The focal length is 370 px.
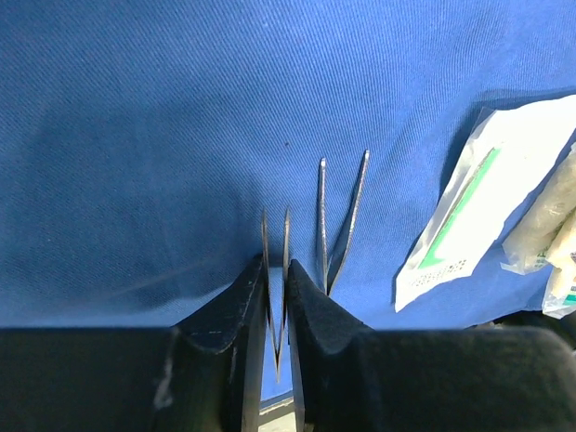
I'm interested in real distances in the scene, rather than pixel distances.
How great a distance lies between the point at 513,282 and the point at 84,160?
0.293 metres

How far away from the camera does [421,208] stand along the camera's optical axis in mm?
155

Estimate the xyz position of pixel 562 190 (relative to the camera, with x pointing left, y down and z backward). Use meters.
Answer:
(-0.134, -0.012, -0.179)

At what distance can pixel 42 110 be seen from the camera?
0.071 m

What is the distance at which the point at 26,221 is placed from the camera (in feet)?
0.287

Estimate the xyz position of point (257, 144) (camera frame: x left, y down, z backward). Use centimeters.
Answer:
(0.8, -1.9, -9.9)

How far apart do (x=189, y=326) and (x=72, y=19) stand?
62 millimetres

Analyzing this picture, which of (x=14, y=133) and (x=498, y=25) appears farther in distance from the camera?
(x=498, y=25)

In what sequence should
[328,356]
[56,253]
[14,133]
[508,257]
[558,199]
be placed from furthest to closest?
[508,257] → [558,199] → [56,253] → [14,133] → [328,356]

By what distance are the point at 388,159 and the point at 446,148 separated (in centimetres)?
2.5

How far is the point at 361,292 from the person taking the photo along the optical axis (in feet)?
0.629

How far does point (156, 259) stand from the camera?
115 mm

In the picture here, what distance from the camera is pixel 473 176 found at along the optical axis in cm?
14.3

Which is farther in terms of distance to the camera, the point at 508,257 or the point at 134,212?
the point at 508,257

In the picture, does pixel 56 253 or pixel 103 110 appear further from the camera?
pixel 56 253

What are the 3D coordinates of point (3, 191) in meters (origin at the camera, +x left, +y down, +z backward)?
(0.064, -0.005, -0.080)

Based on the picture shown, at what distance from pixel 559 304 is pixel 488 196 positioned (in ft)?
0.325

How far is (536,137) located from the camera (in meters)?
0.139

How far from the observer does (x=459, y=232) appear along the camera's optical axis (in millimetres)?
176

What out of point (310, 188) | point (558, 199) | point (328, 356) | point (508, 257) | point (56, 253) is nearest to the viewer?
point (328, 356)

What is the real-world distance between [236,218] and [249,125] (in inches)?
1.29

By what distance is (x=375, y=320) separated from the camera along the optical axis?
0.227 metres

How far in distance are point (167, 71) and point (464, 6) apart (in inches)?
2.96
